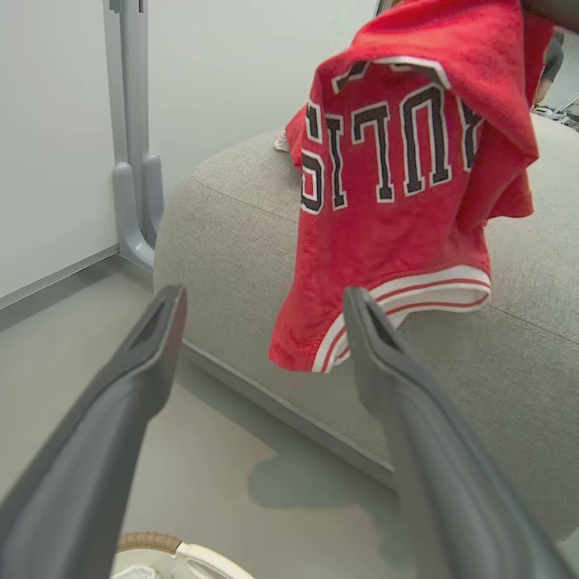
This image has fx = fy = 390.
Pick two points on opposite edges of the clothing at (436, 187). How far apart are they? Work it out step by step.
Real size ≈ 14.5 cm
Opposite edges: (303, 177), (530, 194)
Size in pixels = √((530 − 303)² + (194 − 177)²) = 228 px
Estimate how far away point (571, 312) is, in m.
0.319
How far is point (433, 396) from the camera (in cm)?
7.0
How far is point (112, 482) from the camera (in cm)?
6.2
